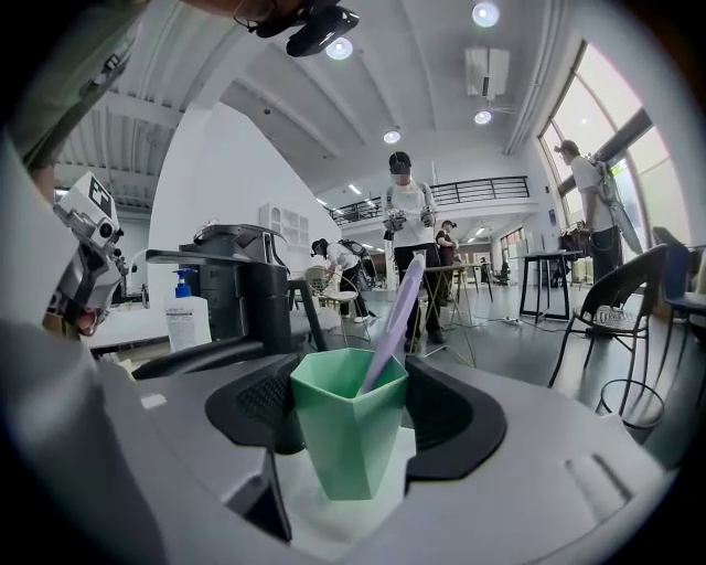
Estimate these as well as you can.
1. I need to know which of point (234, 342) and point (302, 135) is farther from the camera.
point (302, 135)
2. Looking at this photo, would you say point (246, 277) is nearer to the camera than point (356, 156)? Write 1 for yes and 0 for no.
1
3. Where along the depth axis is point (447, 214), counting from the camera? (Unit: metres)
roughly 4.59 m
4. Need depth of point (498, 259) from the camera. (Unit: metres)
roughly 5.95 m
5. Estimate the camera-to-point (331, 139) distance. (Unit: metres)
roughly 4.89 m
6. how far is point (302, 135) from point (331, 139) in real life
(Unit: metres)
roughly 1.02 m
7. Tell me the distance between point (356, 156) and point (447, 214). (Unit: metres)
roughly 3.90 m
